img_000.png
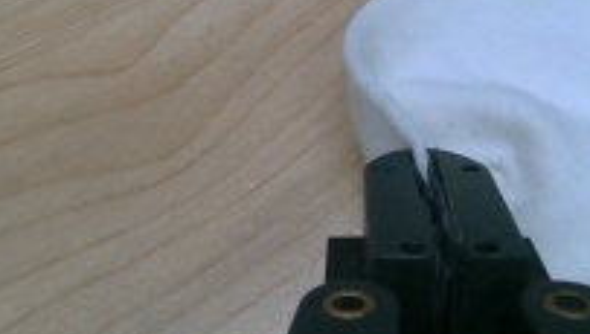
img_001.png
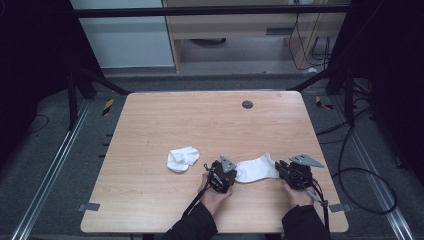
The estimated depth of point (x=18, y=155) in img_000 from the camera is 129 mm.
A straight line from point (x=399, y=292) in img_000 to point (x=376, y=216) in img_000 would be 11 mm long.
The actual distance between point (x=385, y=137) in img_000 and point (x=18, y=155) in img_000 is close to 72 mm.
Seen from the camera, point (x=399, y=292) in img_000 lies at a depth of 76 mm.
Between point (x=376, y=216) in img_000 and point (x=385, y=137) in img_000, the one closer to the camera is point (x=376, y=216) in img_000.
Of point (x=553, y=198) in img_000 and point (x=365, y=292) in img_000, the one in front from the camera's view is point (x=365, y=292) in img_000.
